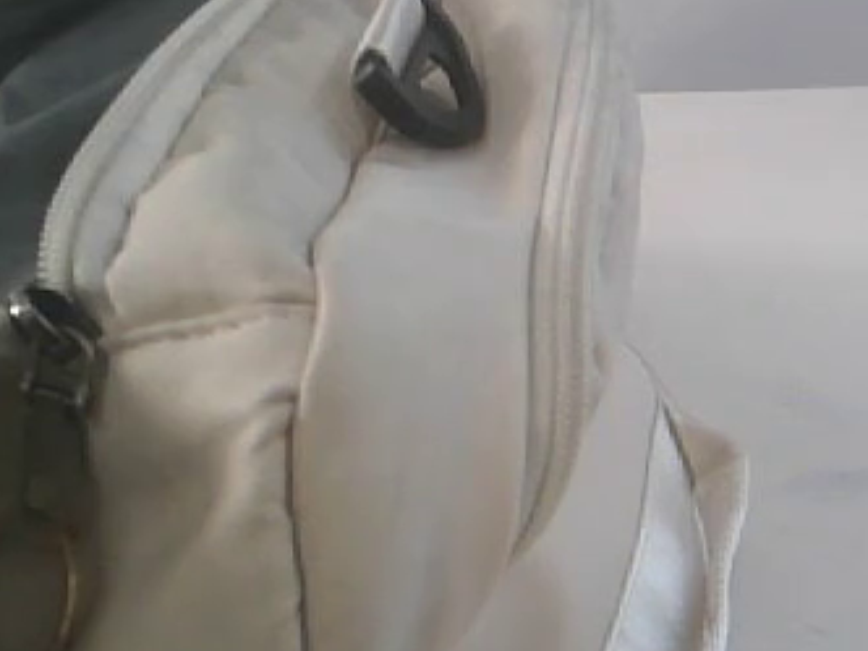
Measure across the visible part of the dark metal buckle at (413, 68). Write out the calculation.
Real size: about 3.1 cm
Endpoints: (372, 18), (473, 141)
Apparent size = sqrt((473 - 372)^2 + (141 - 18)^2) = 159 px
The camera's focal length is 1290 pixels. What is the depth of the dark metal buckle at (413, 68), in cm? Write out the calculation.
Depth = focal length * real size / apparent size = 1290 * 3.1 / 159 = 25.2 cm
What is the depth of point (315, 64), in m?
0.261
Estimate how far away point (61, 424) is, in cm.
19.5
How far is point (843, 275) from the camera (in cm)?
53.9
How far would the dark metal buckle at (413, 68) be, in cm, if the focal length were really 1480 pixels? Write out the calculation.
Depth = focal length * real size / apparent size = 1480 * 3.1 / 159 = 28.9 cm
